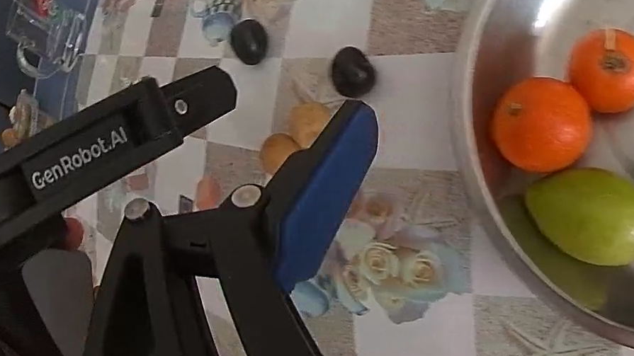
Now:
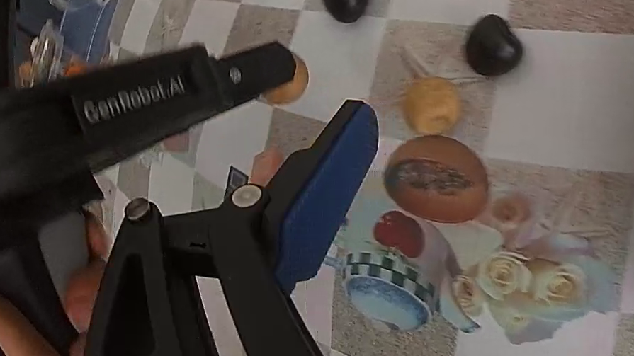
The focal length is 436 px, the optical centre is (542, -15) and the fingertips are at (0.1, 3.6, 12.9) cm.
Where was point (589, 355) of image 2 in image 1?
[456, 334]
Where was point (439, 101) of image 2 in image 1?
[312, 120]
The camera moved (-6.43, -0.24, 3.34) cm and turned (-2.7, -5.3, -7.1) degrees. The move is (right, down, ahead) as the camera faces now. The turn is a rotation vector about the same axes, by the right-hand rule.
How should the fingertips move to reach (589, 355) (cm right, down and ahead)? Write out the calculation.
Same point in image 1: (456, 334)
Lens distortion: too large to triangulate
Estimated depth ≈ 13.0 cm
Right of the camera ≈ 2.0 cm
Down from the camera ≈ 15.3 cm
Offset = (right, down, depth) - fingertips = (2.0, 15.3, 13.0) - (0.1, 3.6, 12.9) = (1.9, 11.7, 0.1) cm
Between the fingers? no
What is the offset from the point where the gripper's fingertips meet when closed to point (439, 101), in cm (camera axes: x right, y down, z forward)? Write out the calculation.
Same point in image 1: (312, 120)
Lens distortion: too large to triangulate
Estimated depth ≈ 17.6 cm
Right of the camera ≈ -4.4 cm
Down from the camera ≈ 4.9 cm
Offset = (right, down, depth) - fingertips = (-4.4, 4.9, 17.6) - (0.1, 3.6, 12.9) = (-4.5, 1.3, 4.7) cm
Between the fingers? no
